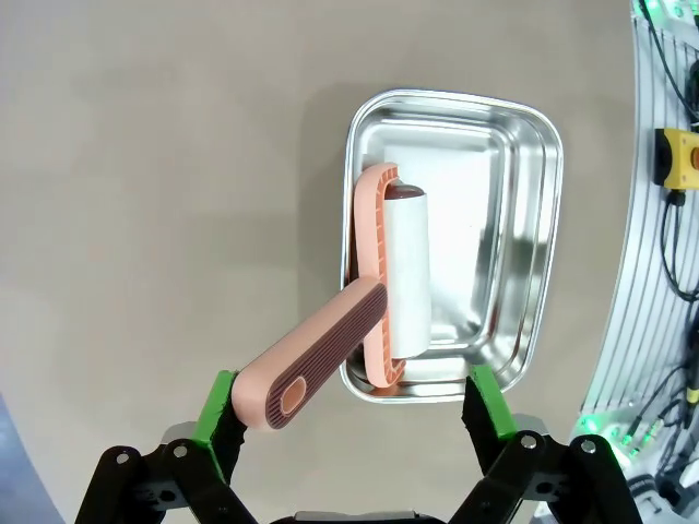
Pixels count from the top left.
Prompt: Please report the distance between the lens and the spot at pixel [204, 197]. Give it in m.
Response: 0.250 m

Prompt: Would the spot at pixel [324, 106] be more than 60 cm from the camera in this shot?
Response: nope

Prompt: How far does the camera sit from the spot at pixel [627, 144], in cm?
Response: 25.9 cm

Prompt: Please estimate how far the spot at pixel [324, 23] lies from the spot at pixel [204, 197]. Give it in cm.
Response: 14.0 cm

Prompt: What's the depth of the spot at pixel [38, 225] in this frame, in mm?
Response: 242 mm

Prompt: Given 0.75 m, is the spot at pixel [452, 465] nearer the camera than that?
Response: yep

